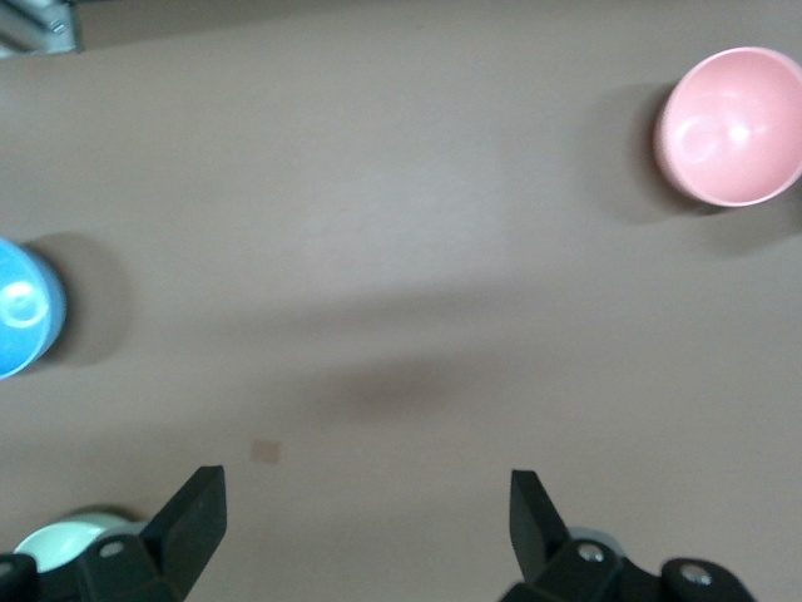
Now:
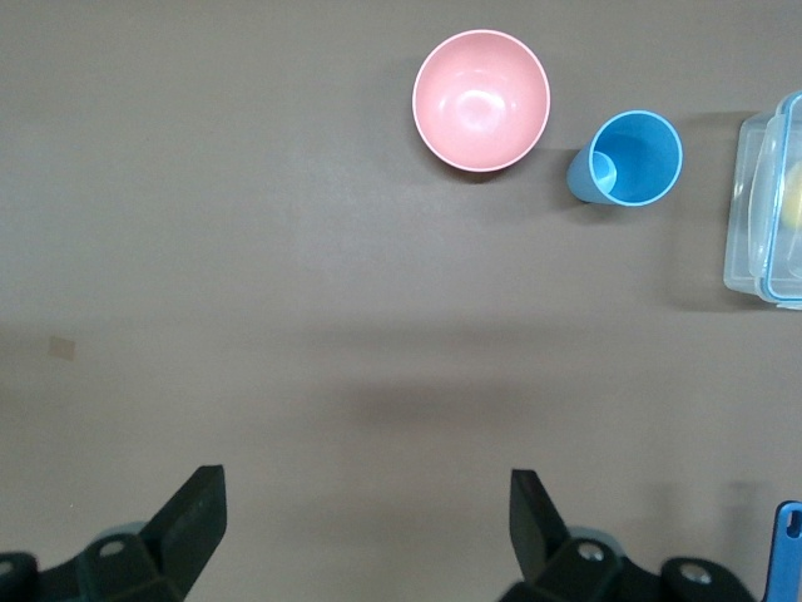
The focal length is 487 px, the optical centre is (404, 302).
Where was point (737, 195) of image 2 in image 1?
out of view
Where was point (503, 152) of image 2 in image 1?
[757, 182]
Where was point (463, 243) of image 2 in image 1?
[703, 284]
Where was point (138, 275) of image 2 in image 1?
[347, 360]
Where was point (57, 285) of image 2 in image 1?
[255, 382]
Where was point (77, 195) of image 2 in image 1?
[270, 279]
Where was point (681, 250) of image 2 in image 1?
out of view
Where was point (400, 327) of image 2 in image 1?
[642, 383]
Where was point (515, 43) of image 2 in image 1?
[779, 61]
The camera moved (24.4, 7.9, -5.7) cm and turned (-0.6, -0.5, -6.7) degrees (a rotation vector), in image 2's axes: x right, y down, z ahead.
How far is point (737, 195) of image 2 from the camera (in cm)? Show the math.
Match in image 1: out of view, so can't triangulate
Estimated depth ~ 53.1 cm
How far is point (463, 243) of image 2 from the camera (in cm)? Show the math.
Match in image 1: (703, 284)
Lens distortion: small
Without the rotation = (703, 284) rotated by (0.6, 0.5, 6.7) degrees = (709, 314)
Shift in x = 709 - 463 = 246 px
Pixels from centre = 709 - 404 = 305 px
Depth = (focal length * move right - pixels from centre * move ahead) / shift = (487 * 24.4 - 305 * (-5.7)) / 246 = (11882.8 - (-1738.5)) / 246 = 13621.3 / 246 = 55.4 cm
